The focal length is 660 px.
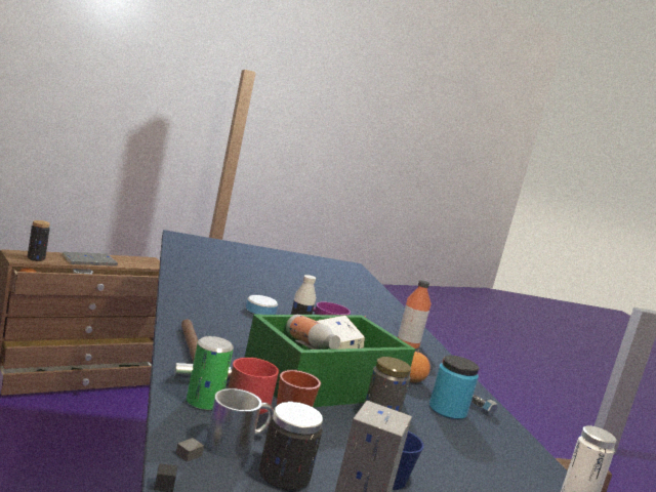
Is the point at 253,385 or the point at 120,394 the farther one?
the point at 120,394

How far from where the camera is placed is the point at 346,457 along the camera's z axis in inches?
34.52

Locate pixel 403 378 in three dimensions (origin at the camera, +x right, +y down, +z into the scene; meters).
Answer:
(0.143, 0.252, 1.254)

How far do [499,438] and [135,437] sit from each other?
5.135ft

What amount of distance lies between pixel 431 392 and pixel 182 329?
1.959 ft

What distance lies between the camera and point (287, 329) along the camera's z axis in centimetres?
144.7

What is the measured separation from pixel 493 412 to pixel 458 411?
0.120 m

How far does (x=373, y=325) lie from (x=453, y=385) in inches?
9.42

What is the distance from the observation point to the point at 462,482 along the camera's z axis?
116.5 cm

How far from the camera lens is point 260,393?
122.8 cm

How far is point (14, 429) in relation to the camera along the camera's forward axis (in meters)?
2.337

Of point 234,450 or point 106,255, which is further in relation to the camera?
point 106,255

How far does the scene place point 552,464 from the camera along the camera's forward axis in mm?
1314

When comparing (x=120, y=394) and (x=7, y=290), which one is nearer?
(x=7, y=290)

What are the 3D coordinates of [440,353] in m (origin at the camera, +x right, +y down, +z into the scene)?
(0.312, 0.298, 1.836)

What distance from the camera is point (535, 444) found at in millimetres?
1390

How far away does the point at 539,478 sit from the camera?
1.246 metres
